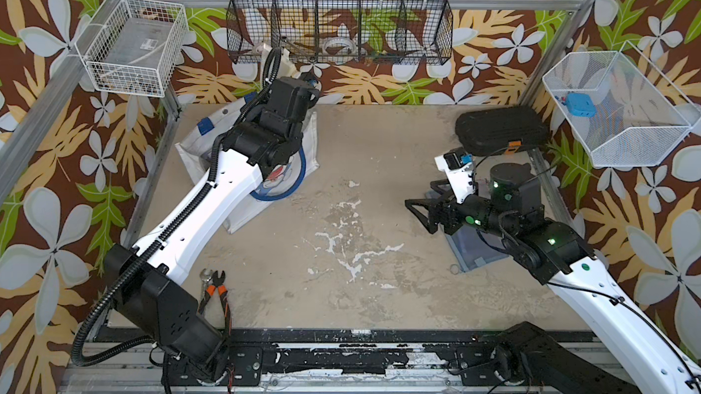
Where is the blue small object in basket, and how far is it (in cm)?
(578, 104), 87.3 cm
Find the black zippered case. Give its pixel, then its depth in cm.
(506, 138), 107.6 cm
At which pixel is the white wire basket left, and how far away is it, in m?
(136, 41), 0.881 m
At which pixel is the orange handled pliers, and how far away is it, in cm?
(217, 279), 87.2 cm
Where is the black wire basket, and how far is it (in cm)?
(276, 22), 98.6 cm
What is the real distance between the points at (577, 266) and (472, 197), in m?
0.19
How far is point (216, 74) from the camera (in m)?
1.17
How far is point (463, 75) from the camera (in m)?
1.17
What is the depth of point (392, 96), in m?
1.26
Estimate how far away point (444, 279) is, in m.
0.88
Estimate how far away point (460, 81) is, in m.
1.20
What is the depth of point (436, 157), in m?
0.66
